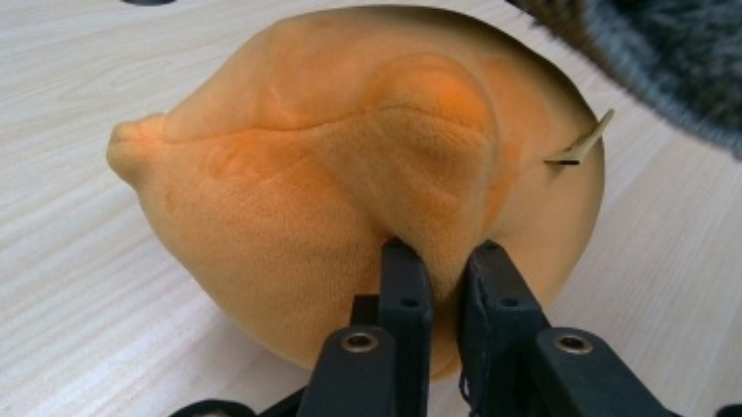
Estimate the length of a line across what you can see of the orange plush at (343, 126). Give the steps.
True size ≈ 7.2 cm
Edges: (277, 26), (456, 297)
Size in pixels = √((456 - 277)² + (297 - 26)²) = 325 px
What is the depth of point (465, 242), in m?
0.094
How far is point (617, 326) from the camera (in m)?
0.213
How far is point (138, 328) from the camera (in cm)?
17.0
